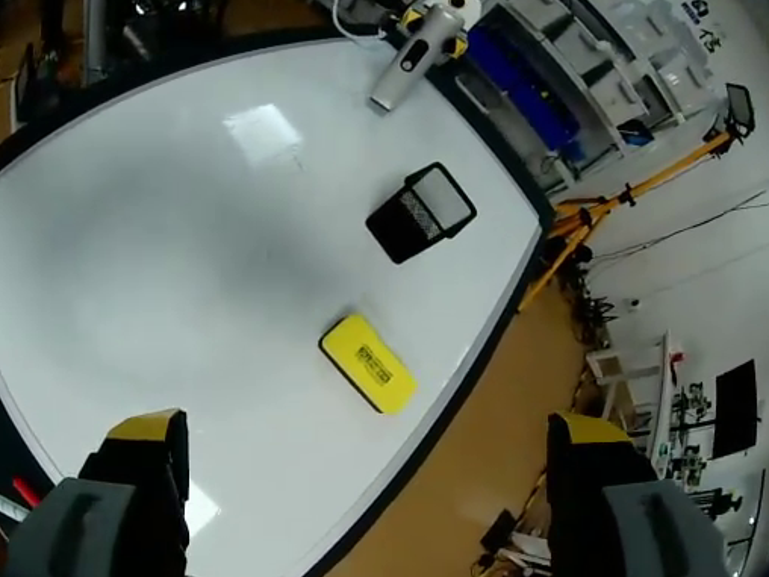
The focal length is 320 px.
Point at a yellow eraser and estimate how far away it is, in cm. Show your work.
Pixel: (351, 344)
Endpoints: (351, 382), (388, 350)
Size in the image = √((388 - 351)² + (382 - 350)²) = 49 px
Real size ≈ 5.1 cm
Distance from the camera = focal length × real size / size in the image = 320 × 5.1 / 49 = 33.3 cm
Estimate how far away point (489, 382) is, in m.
1.481
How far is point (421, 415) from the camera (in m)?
0.352
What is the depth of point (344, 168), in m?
0.411
